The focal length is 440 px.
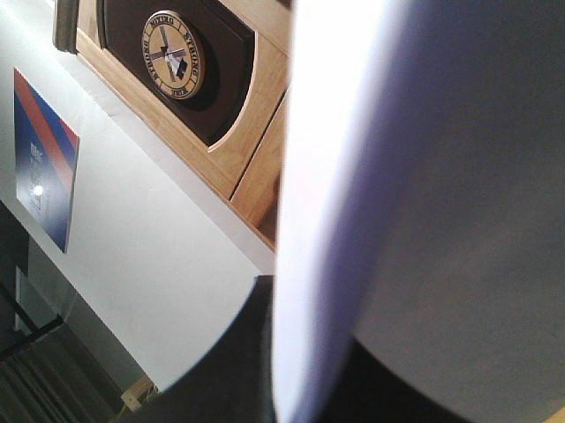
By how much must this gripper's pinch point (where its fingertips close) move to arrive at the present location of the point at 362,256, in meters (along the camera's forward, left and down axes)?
(0.024, -0.026, -0.011)

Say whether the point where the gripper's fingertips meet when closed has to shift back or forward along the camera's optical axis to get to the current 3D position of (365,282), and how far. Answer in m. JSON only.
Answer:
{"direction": "forward", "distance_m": 0.081}

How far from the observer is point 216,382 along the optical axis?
0.068 m

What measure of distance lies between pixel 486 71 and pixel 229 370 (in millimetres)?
208

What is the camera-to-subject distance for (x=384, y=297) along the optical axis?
0.855ft

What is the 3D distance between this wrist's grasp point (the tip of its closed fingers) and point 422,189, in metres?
0.119

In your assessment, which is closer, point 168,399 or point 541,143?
point 168,399

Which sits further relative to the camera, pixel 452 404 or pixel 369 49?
pixel 452 404

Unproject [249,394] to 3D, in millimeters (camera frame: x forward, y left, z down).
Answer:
(65, 5, 29)

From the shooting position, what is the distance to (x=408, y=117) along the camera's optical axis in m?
0.132

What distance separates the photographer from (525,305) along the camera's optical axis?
0.282 meters

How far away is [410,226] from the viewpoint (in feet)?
0.730

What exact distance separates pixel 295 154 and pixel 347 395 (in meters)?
0.040

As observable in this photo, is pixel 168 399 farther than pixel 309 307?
No

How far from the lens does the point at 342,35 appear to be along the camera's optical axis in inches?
2.61

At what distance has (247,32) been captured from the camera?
0.778 metres

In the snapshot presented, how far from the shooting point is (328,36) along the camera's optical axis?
2.69 inches

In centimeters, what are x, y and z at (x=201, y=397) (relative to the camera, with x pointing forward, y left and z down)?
(6.4, 1.2, 2.9)

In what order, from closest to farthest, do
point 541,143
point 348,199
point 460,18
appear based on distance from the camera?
point 348,199 → point 460,18 → point 541,143

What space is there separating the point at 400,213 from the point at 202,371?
152mm

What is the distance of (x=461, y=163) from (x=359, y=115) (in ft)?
0.497

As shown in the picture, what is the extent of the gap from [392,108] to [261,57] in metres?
0.731

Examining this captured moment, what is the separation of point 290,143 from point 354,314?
6.75 inches

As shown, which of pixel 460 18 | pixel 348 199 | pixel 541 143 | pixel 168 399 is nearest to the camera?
pixel 168 399

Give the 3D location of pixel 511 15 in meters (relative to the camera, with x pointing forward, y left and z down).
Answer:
(0.213, -0.110, -0.089)

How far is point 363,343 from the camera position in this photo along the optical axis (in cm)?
24.0

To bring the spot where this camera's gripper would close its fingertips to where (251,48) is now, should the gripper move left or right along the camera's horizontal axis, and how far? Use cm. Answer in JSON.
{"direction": "left", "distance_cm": 5.7}
